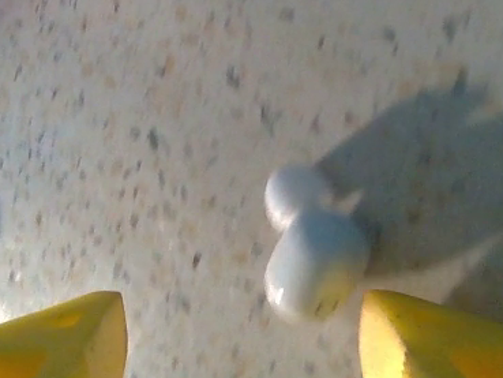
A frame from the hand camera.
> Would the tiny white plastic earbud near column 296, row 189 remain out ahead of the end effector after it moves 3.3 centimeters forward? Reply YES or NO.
NO
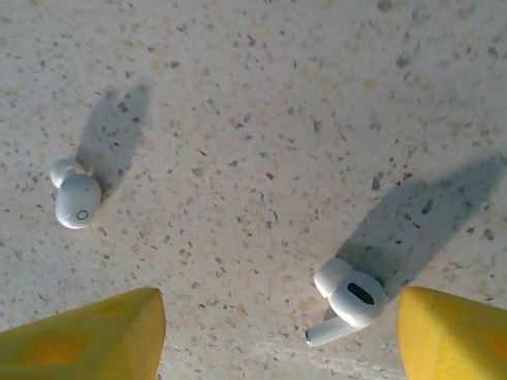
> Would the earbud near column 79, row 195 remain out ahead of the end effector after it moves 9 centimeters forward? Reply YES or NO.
NO
